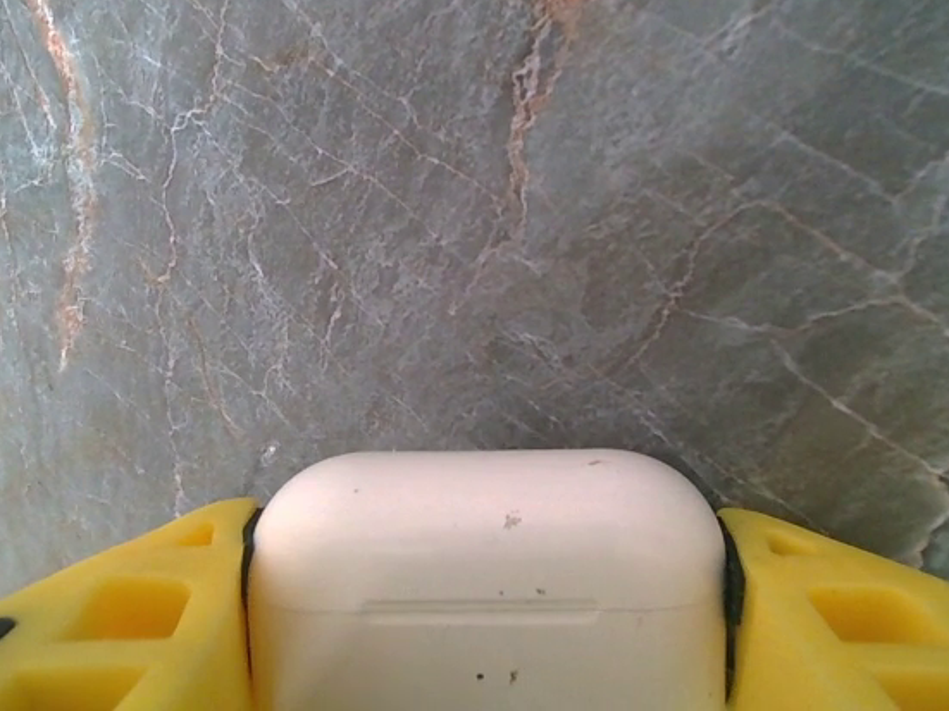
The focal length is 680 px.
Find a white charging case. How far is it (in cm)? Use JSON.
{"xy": [548, 581], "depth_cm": 7.4}
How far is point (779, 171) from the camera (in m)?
0.072
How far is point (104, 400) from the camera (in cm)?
18.2
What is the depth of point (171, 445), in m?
0.171
